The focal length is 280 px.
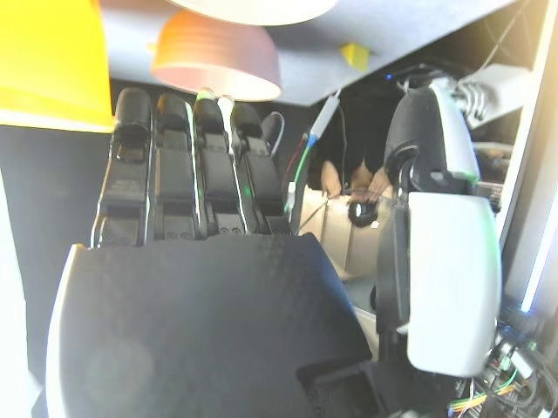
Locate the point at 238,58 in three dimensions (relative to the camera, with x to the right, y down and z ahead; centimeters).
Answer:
(-4.1, -16.2, 26.7)

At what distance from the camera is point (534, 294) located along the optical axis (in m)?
0.39

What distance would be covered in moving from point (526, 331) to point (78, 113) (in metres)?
0.58

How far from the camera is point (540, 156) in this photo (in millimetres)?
395

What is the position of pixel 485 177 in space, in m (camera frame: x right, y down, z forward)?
(1.572, -0.362, 2.075)

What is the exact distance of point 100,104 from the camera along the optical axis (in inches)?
9.41

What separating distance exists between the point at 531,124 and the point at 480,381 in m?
0.39

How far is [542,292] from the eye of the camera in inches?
15.00

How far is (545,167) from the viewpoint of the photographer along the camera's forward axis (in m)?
0.39

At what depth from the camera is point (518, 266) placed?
416mm

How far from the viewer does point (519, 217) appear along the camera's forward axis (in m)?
0.42

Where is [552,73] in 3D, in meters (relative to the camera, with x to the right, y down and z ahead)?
(0.403, -0.224, 0.382)

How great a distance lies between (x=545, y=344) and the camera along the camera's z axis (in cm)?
36.4

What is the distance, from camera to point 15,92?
0.451 ft
